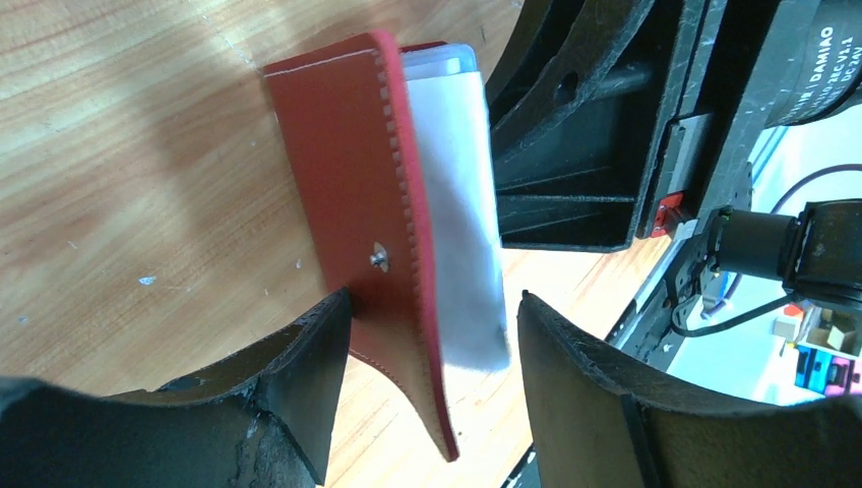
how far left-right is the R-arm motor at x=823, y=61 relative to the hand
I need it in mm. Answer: Right by 102 millimeters
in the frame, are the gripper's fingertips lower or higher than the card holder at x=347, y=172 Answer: Lower
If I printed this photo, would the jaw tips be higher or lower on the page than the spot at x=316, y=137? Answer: Lower
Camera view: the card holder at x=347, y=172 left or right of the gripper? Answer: Left
